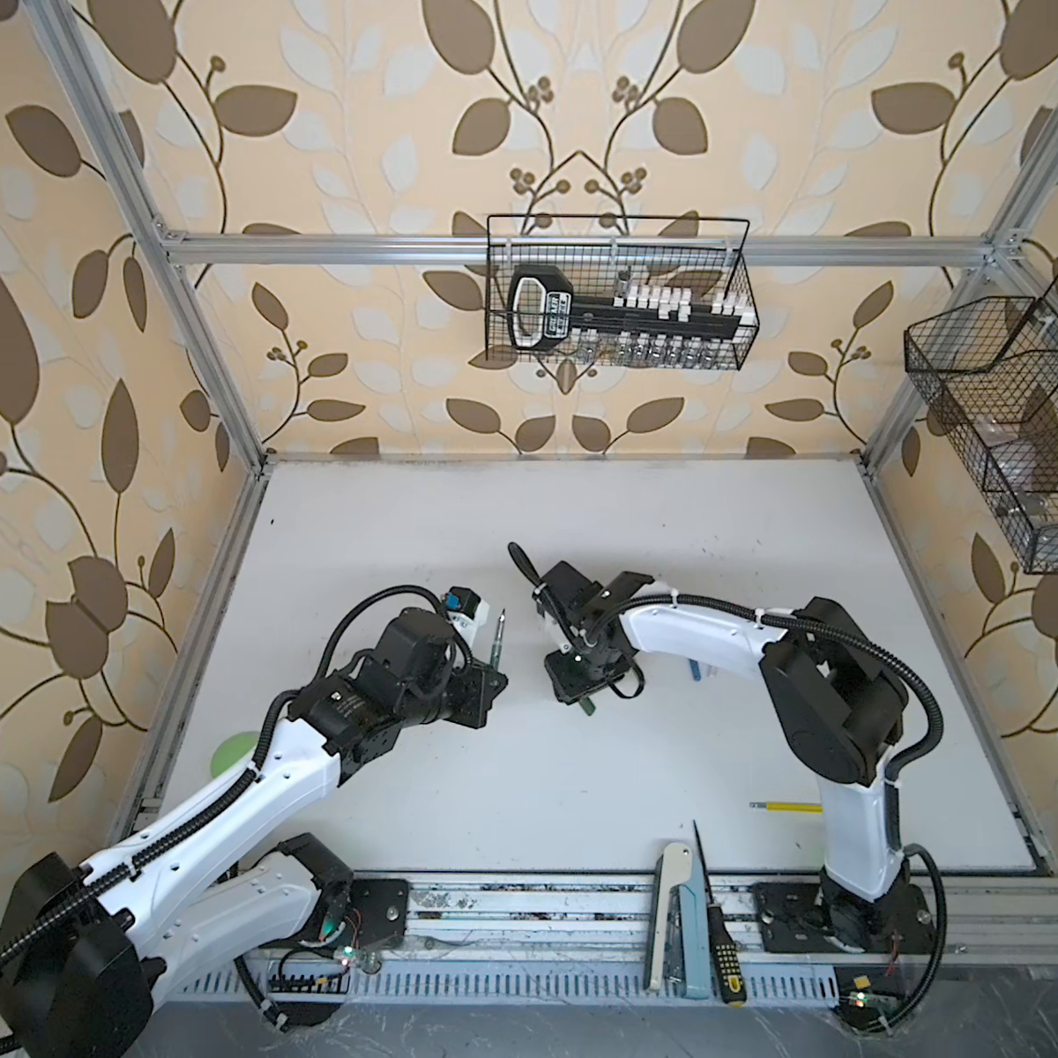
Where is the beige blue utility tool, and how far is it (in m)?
(678, 945), 0.709 m
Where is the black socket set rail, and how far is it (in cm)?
(629, 324), 85.8 cm
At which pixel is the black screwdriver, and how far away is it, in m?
(726, 950), 0.708 m
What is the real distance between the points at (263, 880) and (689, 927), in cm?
45.3
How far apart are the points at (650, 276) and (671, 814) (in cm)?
75.3
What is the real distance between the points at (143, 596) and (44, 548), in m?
0.21
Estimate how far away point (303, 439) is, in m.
1.23
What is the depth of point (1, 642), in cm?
68.3
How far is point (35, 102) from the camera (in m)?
0.74
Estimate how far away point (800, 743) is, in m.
0.53
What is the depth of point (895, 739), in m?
0.54
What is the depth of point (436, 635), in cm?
61.2
